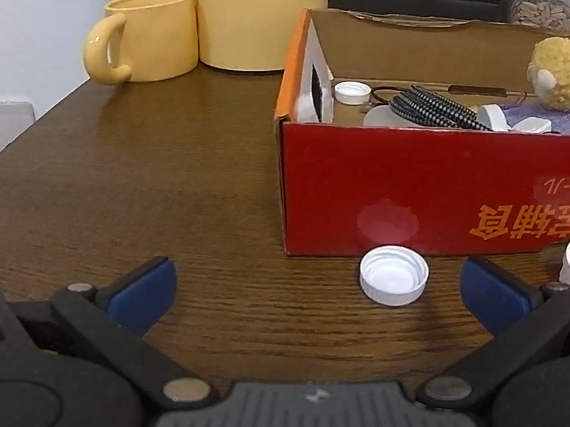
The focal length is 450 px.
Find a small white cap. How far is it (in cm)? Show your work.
Pixel: (392, 272)
Edge pixels: (359, 275), (428, 275)
Size in pixels = 428 − 359 = 69 px
Physical size ≈ 3.0 cm
Distance = focal length × physical size / size in pixels = 450 × 3.0 / 69 = 19.6 cm
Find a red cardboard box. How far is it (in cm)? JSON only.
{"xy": [439, 192], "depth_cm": 18.4}
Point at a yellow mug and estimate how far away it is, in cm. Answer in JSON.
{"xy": [147, 35], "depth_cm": 39.3}
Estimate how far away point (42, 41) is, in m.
0.703
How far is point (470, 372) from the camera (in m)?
0.064
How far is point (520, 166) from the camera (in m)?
0.177
